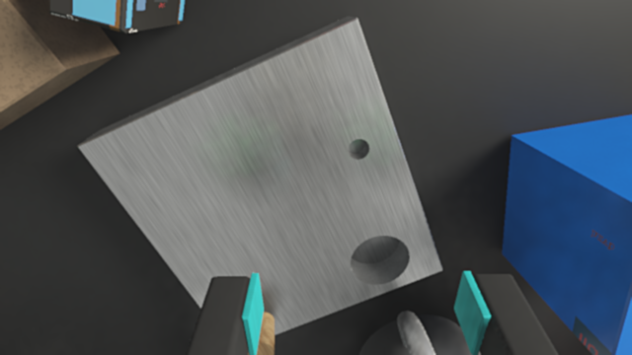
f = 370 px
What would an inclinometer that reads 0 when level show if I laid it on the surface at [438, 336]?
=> 81°
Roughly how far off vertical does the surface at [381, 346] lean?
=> 10°
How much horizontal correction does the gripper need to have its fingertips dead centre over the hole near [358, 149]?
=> 3.1 cm
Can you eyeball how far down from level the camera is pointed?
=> 65°
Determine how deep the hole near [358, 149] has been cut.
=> 0.8 cm
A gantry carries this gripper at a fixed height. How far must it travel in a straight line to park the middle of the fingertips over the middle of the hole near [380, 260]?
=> 3.3 cm
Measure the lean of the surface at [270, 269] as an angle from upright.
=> 90°
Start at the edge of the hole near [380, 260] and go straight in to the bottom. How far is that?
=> 1.6 cm
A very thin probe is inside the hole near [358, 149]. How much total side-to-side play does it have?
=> 0.9 cm
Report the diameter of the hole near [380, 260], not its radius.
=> 2.8 cm
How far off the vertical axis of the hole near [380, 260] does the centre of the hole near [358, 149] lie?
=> 5.7 cm
